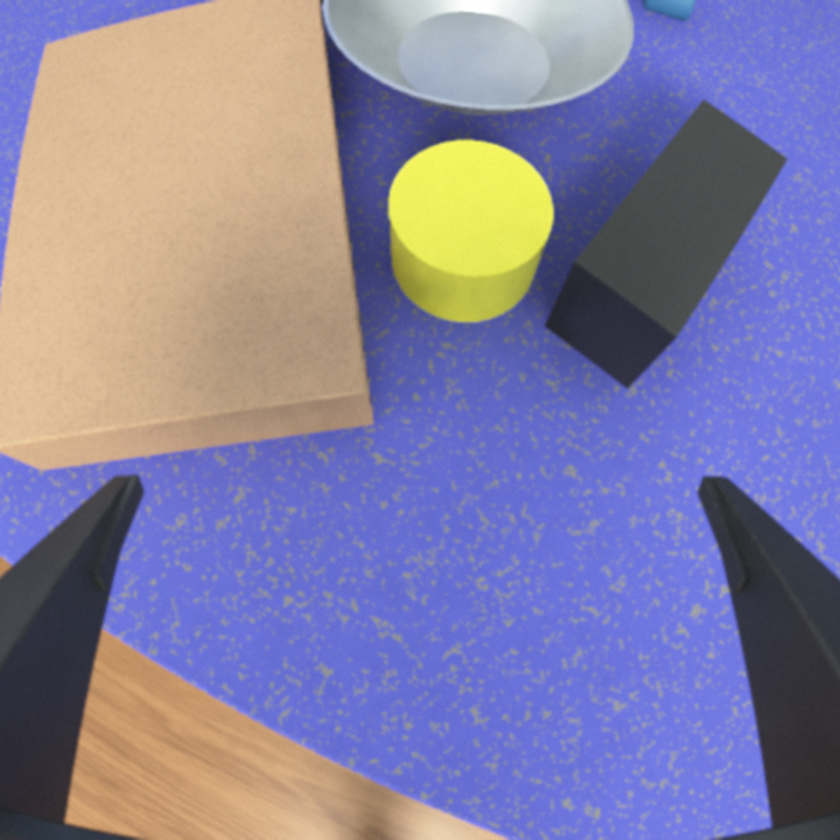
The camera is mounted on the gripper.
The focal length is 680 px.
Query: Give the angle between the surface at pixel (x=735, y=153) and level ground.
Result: 0°.
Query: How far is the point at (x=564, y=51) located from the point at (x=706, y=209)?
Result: 4.4 in.
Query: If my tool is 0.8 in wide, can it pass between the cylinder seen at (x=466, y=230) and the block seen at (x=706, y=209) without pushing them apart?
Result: No.
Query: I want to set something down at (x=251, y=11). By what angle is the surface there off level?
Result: 0°.
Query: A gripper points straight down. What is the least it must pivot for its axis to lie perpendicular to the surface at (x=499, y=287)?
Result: 90°.
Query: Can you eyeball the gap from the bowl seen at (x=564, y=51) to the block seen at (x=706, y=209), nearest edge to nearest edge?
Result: 1.3 in.
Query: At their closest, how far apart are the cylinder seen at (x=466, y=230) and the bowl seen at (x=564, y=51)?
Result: 0.5 in.
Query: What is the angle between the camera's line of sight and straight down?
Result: 15°.
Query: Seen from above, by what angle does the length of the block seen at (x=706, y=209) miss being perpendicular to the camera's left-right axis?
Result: 35°.
